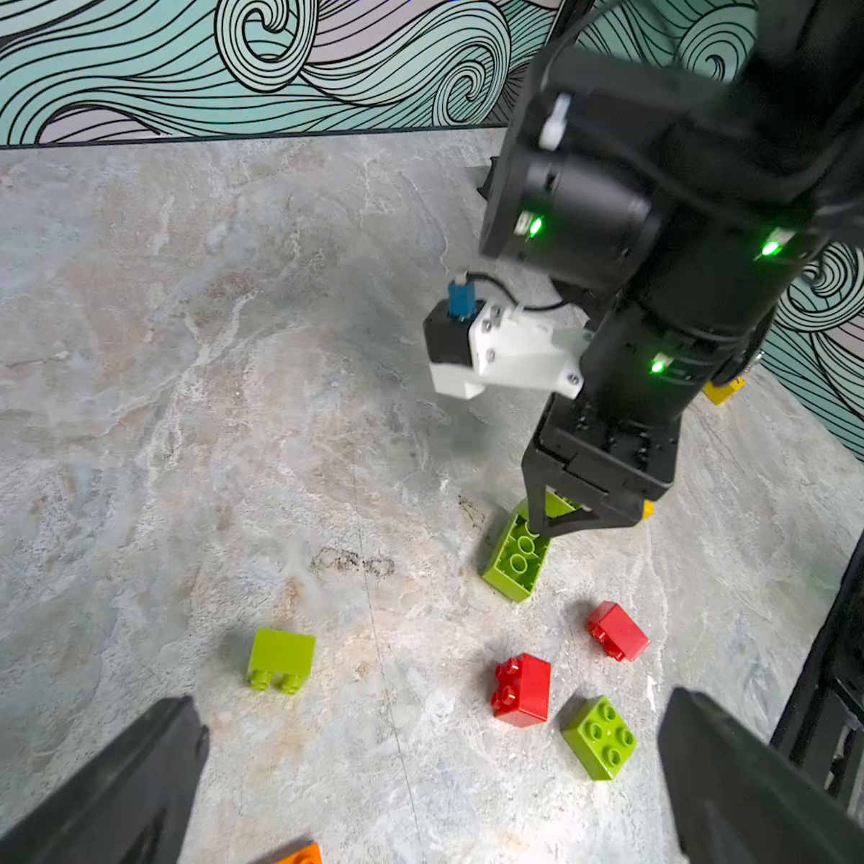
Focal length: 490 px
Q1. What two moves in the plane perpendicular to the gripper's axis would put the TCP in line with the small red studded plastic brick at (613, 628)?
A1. 12.6 centimeters to the right / 17.0 centimeters down

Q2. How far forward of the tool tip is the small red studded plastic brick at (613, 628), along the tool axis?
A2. 18.0 centimeters

